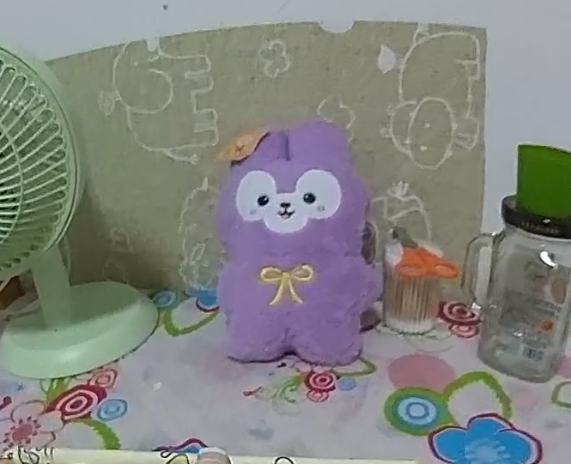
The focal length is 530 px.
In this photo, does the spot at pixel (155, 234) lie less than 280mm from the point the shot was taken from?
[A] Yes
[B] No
[B] No
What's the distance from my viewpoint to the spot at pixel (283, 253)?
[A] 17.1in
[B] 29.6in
[A] 17.1in
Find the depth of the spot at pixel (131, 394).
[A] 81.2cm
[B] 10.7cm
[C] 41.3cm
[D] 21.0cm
[C] 41.3cm
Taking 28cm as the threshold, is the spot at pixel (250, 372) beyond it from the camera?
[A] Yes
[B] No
[A] Yes
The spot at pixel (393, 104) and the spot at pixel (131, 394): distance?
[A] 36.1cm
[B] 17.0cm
[A] 36.1cm
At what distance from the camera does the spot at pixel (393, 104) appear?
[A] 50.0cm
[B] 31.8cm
[A] 50.0cm
